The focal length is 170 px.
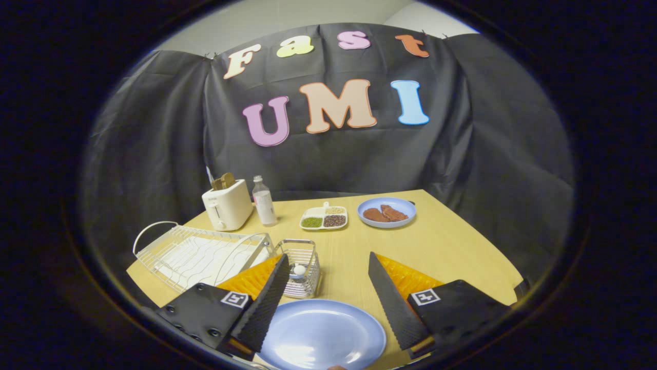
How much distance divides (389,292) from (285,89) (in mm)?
1002

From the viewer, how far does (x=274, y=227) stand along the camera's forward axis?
1.818 feet

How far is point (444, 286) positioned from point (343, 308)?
22.0cm

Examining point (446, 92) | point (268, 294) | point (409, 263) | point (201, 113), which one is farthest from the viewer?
point (201, 113)

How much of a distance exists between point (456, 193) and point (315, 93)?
1.004 m

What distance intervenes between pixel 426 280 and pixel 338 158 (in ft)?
2.596

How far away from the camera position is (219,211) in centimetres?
48.8

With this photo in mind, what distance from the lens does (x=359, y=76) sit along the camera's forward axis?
67.6cm

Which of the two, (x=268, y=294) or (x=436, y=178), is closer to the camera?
(x=268, y=294)

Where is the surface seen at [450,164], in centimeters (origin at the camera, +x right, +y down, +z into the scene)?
(65.8, -17.3, 73.9)

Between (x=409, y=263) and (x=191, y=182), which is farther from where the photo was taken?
(x=191, y=182)

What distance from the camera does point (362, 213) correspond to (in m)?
0.571

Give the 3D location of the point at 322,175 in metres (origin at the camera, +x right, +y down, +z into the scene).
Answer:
(-0.043, -0.096, 0.867)

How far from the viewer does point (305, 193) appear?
91.3 cm

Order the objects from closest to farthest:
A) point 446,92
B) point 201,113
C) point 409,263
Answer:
point 409,263 → point 446,92 → point 201,113

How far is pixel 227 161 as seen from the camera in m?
0.888

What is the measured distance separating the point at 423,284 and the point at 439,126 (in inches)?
36.12

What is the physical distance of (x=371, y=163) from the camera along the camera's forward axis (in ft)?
2.677

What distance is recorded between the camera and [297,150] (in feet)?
2.740

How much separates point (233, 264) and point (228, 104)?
1019 millimetres

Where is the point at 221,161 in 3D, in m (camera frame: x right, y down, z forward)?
(-0.687, -0.219, 0.891)

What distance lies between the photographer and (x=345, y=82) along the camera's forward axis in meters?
0.695

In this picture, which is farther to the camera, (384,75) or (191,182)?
(191,182)
